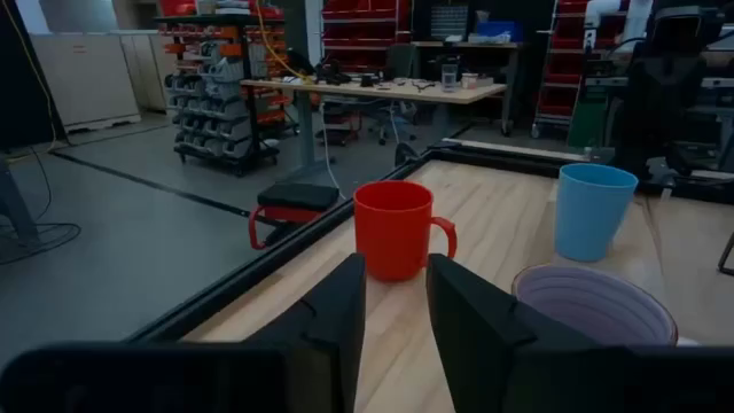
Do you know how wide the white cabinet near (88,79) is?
77.1 centimetres
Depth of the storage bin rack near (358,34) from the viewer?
405.7 centimetres
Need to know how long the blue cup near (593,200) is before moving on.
11.9 centimetres
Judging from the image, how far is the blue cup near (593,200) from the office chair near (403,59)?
318.9 centimetres
